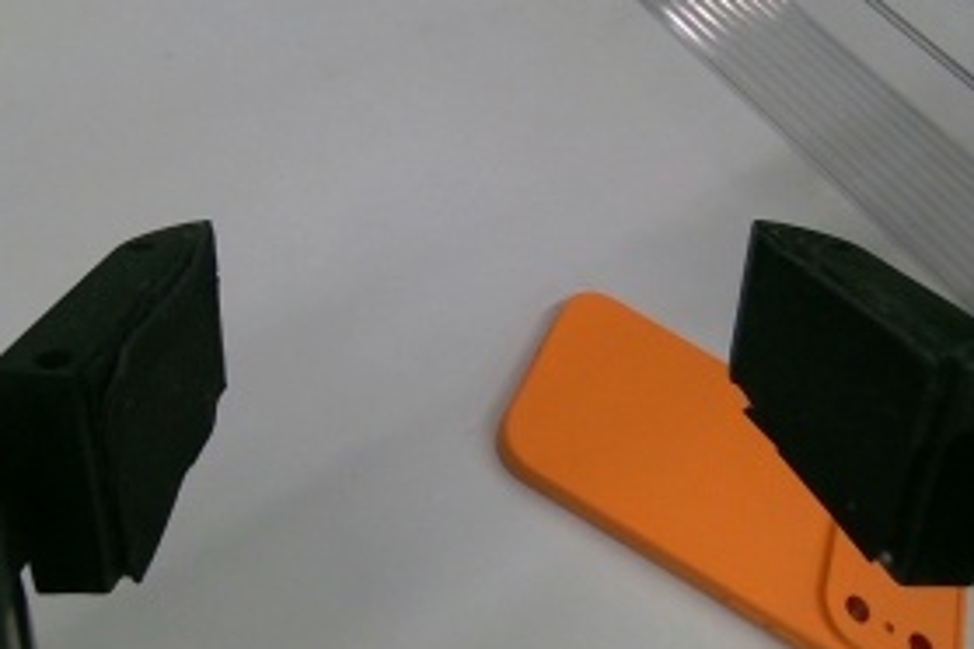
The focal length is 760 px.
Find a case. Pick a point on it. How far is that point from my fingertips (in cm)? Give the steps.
Where the fingertips would meet: at (501, 315), depth ≈ 11.2 cm
Case: at (724, 490), depth ≈ 23.8 cm
Ahead = object depth − fingertip depth = 23.8 − 11.2 = 12.6 cm
Right of the fingertips ≈ 8.3 cm
Down from the fingertips ≈ 6.3 cm
Total distance = √(ahead² + right² + down²) = √(12.6² + 8.3² + 6.3²) = 16.4 cm
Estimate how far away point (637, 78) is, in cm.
36.1
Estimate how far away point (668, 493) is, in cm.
23.3
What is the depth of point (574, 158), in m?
0.321
